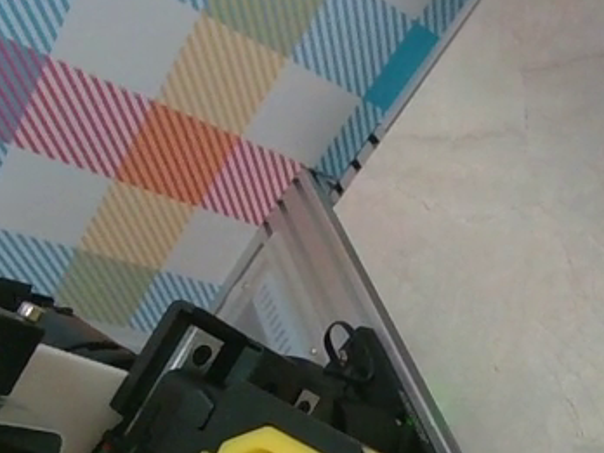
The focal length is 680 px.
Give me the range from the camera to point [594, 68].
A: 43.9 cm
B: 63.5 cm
A
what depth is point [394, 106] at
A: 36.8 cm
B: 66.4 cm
B
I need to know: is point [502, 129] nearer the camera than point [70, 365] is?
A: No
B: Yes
A
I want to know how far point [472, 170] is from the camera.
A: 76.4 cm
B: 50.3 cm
B
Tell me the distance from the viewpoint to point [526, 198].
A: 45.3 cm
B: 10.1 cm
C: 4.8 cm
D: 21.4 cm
A
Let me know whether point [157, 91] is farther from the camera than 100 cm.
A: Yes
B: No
B
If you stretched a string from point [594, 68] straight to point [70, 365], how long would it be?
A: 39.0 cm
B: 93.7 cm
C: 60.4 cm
A
